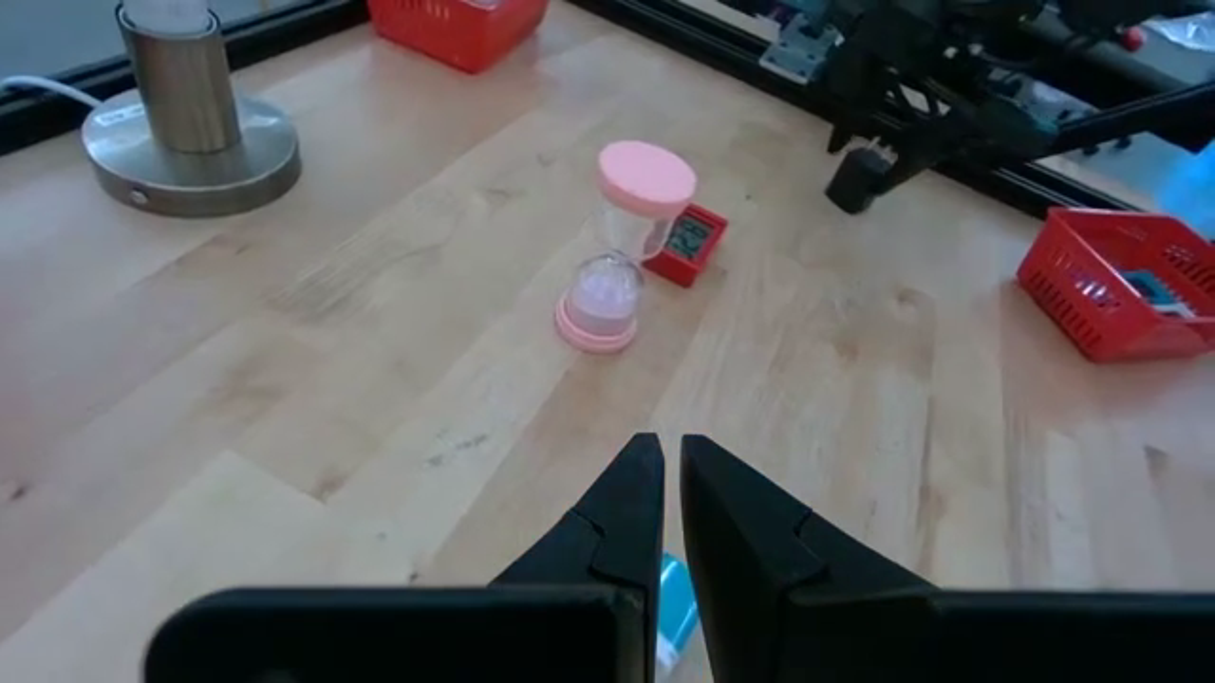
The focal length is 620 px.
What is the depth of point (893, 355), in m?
0.379
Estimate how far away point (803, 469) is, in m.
0.304
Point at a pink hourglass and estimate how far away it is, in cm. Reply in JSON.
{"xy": [648, 179], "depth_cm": 25.9}
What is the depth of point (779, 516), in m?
0.074
